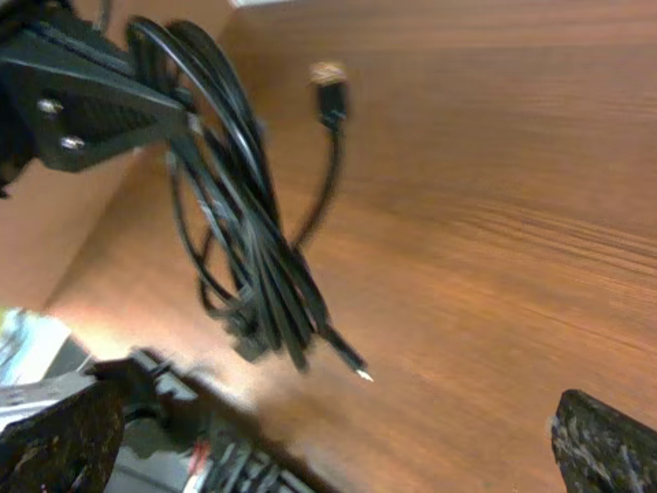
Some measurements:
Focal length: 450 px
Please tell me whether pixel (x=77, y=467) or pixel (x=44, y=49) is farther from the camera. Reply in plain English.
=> Pixel (x=44, y=49) is more distant.
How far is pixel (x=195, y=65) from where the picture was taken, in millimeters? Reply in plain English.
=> 165 mm or so.
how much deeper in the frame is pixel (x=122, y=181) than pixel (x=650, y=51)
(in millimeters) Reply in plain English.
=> My estimate is 476 mm.
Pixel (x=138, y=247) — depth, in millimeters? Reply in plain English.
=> Close to 830 mm.
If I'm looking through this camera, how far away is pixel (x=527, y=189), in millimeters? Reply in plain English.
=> 487 mm from the camera.
